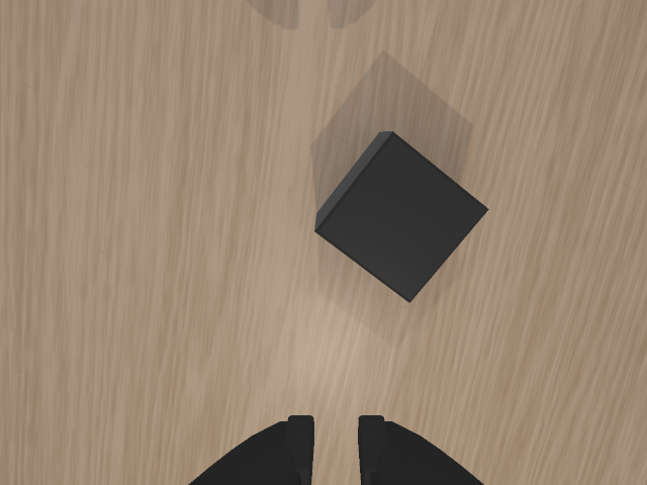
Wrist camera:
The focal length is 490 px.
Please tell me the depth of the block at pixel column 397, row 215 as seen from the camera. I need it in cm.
21.9 centimeters.
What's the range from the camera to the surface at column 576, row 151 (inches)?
Estimated at 10.5 inches.
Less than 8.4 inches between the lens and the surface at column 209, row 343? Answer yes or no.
No
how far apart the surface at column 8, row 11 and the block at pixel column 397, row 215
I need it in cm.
Looks like 22.2 centimeters.
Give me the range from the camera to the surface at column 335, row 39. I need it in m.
0.255 meters.
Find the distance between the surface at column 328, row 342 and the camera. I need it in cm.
The surface at column 328, row 342 sits about 29.1 centimeters away.
